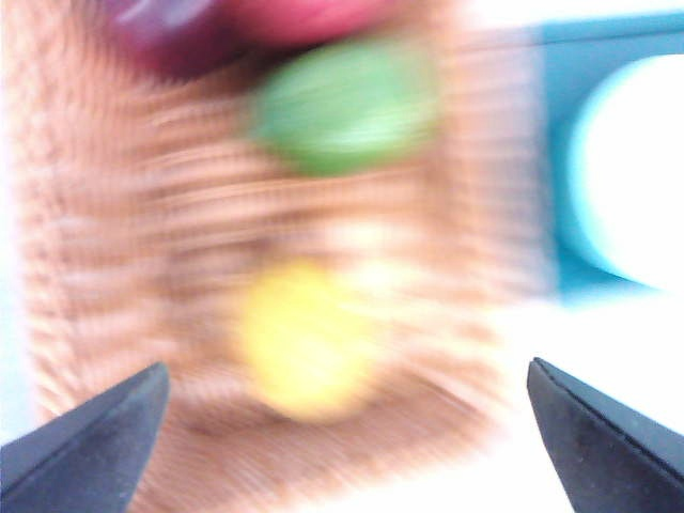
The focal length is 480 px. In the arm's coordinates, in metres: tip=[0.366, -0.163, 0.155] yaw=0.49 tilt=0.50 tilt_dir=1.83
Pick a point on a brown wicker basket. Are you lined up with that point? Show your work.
Brown wicker basket: pixel (153, 207)
Where the gripper would land: (329, 353)
Gap right in the picture ~ -0.082 m
Gap up in the picture ~ 0.069 m
Picture right, in the arm's axes = (cos(yaw), sin(yaw)) = (cos(0.49), sin(0.49)) = (0.882, 0.471)
Picture up, in the arm's axes = (-sin(yaw), cos(yaw)) = (-0.471, 0.882)
Move = gap right * picture right + gap up * picture up = -0.082 * (0.882, 0.471) + 0.069 * (-0.471, 0.882) = (-0.105, 0.022) m
New position = tip + move = (0.366, -0.163) + (-0.105, 0.022) = (0.261, -0.141) m
Distance to move = sqrt((-0.105)**2 + 0.022**2) = 0.107 m
Lined up (within 0.02 m)? 0.107 >= 0.02, so no
